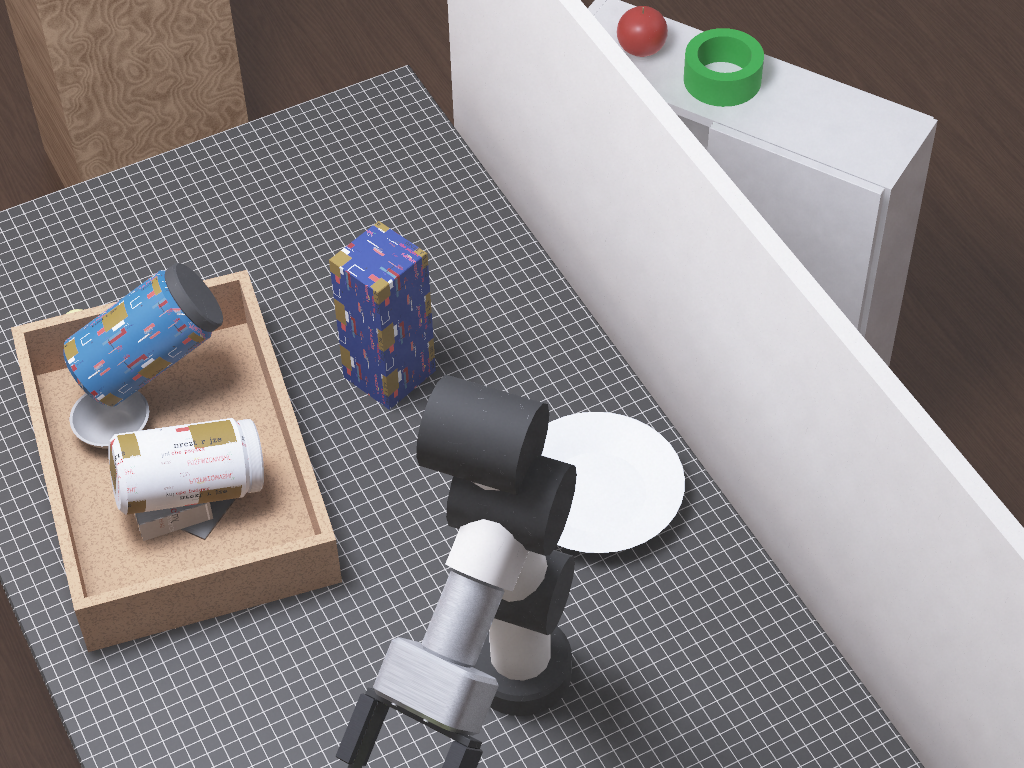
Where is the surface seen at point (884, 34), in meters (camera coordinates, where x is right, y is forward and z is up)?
(0.720, 3.960, 0.676)

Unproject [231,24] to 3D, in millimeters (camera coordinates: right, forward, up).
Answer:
(-468, 3416, 600)

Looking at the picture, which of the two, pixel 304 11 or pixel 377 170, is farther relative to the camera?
pixel 304 11

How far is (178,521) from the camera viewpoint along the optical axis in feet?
6.890

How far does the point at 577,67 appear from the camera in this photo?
7.323ft

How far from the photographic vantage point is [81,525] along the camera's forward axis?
6.957 ft

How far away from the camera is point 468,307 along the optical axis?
2.306 metres

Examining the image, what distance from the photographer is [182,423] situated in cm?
220.4

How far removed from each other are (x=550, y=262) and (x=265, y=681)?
0.621 meters

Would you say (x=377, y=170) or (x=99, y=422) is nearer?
(x=99, y=422)

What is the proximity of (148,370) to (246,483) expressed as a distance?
168 millimetres

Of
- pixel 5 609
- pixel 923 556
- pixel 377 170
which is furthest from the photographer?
pixel 5 609

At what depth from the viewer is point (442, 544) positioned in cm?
210.1

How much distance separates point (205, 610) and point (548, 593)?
1.296 feet

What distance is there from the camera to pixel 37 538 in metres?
2.115

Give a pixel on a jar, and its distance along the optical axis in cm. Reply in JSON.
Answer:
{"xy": [185, 465], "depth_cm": 204.8}

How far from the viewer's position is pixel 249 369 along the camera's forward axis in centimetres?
225.0

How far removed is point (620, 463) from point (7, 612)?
1.360 m
